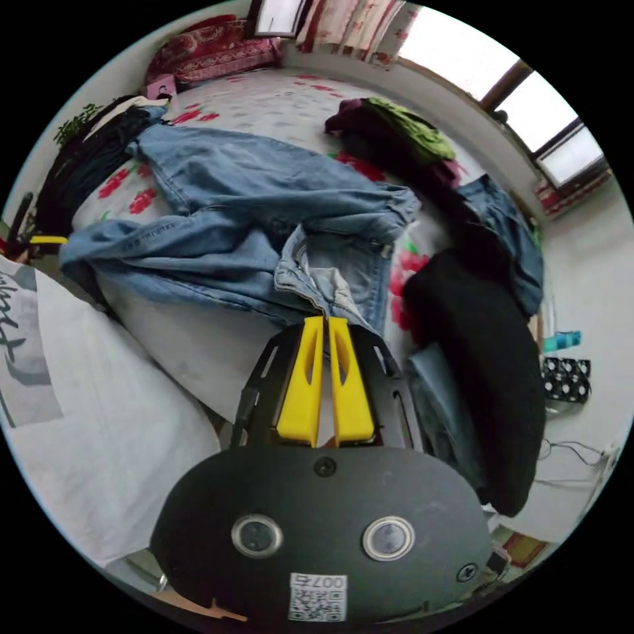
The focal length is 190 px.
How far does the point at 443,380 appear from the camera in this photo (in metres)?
0.220

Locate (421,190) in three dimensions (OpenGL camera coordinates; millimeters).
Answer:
(264, 343, -363)

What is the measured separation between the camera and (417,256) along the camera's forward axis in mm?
326

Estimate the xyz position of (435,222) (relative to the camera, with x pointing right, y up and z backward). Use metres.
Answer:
(0.288, 0.250, -0.364)

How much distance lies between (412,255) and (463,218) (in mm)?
149

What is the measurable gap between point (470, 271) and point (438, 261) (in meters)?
0.066

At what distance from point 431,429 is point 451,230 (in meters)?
0.456

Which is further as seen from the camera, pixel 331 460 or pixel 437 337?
pixel 437 337

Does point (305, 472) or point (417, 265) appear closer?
point (305, 472)

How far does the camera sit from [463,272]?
0.266 meters

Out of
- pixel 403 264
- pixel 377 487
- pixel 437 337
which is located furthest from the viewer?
pixel 403 264

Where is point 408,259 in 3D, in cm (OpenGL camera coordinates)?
(17.2, 12.4, -31.9)

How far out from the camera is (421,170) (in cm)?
30.5

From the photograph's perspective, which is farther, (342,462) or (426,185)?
(426,185)

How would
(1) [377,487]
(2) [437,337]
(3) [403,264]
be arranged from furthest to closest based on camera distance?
(3) [403,264]
(2) [437,337]
(1) [377,487]

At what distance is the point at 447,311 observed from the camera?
0.232m

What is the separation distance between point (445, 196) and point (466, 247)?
150 millimetres

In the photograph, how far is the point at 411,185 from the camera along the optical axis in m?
0.367

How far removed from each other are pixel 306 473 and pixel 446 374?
260 millimetres

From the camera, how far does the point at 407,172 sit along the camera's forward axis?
33.1cm

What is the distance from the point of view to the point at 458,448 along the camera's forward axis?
7.14 inches

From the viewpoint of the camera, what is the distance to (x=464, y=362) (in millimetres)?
198

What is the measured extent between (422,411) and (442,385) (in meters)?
0.052
